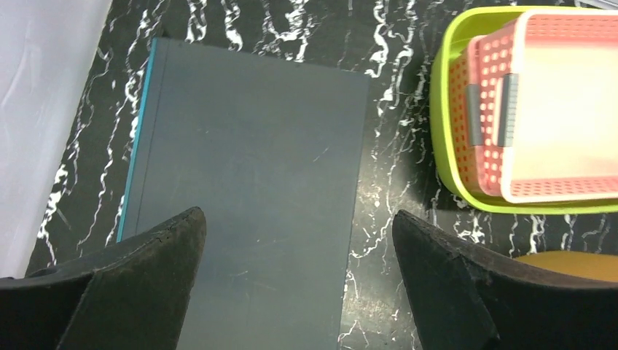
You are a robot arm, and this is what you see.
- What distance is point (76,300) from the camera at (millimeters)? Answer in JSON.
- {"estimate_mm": 65}
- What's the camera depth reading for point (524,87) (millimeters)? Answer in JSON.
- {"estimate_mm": 434}
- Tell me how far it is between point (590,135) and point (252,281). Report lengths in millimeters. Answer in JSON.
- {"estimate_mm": 522}
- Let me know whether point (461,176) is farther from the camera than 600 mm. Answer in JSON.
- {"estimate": false}
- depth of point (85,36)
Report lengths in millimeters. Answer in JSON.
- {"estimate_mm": 422}
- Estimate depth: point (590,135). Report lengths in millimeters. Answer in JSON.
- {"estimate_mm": 453}
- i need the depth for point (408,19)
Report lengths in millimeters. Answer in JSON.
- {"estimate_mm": 492}
